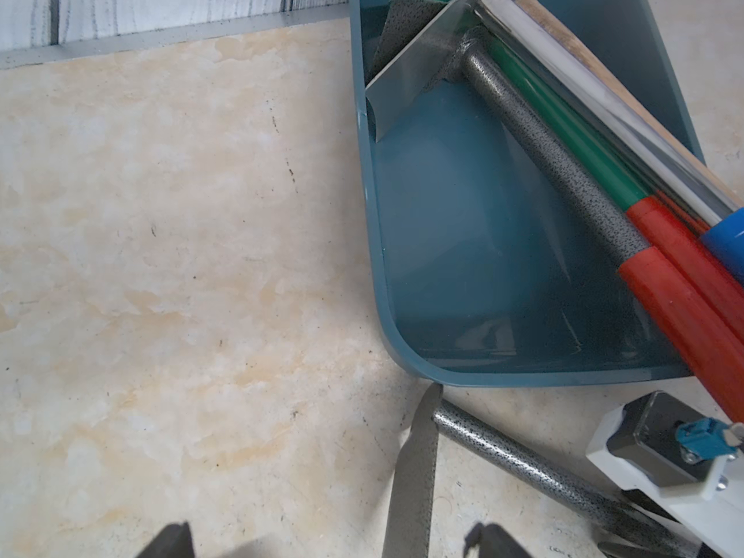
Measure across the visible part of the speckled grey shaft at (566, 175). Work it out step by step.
Real span ≈ 19.0 cm
Opposite edges: (463, 54), (634, 254)
Apparent span = √((634 - 463)² + (254 - 54)²) = 263 px
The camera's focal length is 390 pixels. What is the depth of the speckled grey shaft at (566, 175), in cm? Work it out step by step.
Depth = focal length · real span / apparent span = 390 · 19.0 / 263 = 28.2 cm
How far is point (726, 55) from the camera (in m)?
0.409
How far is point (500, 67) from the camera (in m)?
0.300
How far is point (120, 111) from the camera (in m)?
0.340
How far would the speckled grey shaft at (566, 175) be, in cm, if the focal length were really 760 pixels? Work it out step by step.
Depth = focal length · real span / apparent span = 760 · 19.0 / 263 = 54.9 cm
